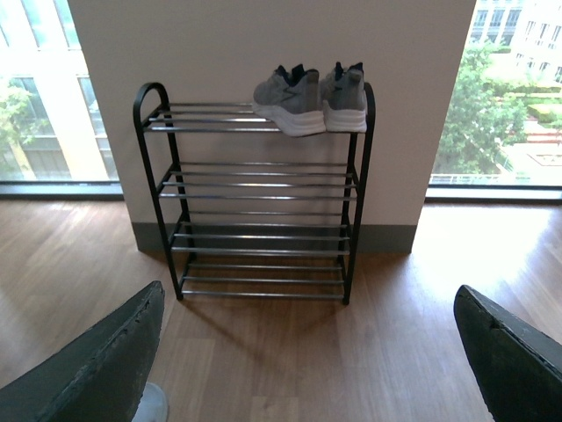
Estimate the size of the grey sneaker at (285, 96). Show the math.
Real span ~ 12.9 cm
Opposite edges: (282, 66), (291, 135)
Span in the image = sqrt((291 - 282)**2 + (135 - 66)**2) = 70 px
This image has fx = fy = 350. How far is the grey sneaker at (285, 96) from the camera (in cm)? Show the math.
Distance = focal length * real span / span in the image = 350 * 12.9 / 70 = 64.5 cm
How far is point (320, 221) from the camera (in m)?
1.133
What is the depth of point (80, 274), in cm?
108.5
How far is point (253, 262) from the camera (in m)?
1.110
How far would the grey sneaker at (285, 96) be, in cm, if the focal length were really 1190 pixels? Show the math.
Distance = focal length * real span / span in the image = 1190 * 12.9 / 70 = 219.3 cm
